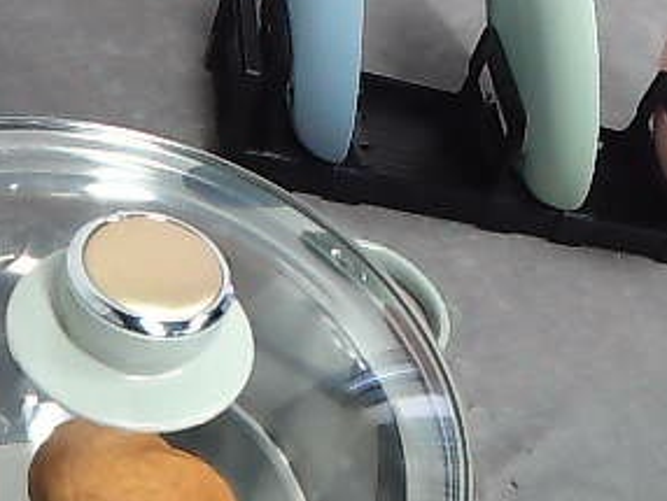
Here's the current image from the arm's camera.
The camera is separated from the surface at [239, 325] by 31.9 cm.
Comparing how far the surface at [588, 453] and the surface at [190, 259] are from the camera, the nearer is the surface at [190, 259].
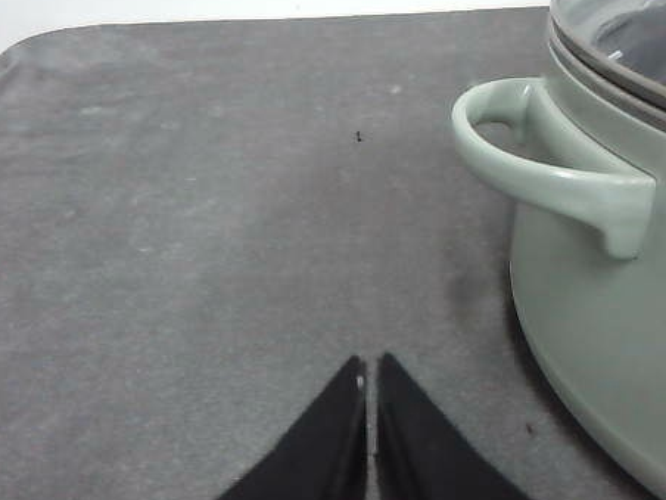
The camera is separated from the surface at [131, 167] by 46.1 cm.
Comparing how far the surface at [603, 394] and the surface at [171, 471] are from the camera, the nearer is the surface at [603, 394].
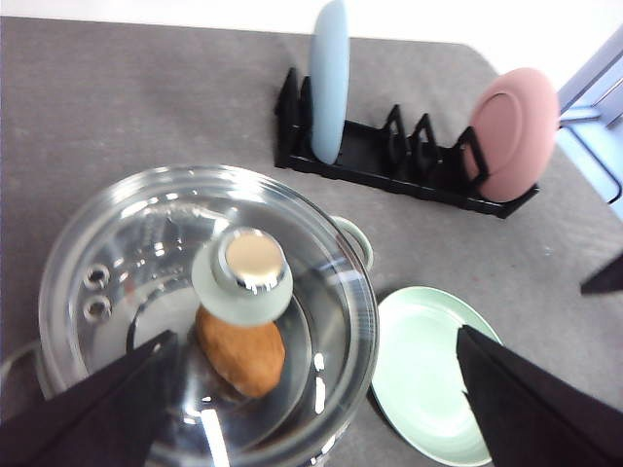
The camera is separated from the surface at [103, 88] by 58.0 cm.
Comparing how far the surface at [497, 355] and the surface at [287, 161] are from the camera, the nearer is the surface at [497, 355].
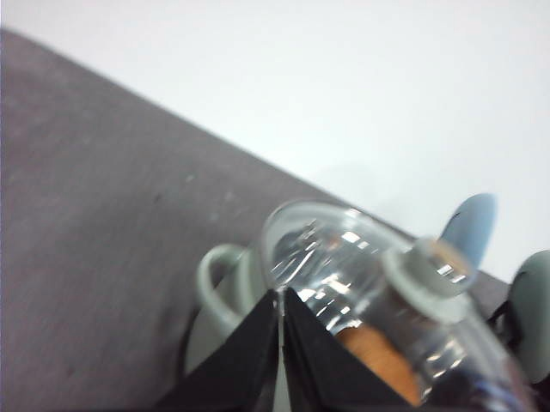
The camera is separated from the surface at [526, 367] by 56.3 cm.
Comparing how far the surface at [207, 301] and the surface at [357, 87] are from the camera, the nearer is the surface at [207, 301].
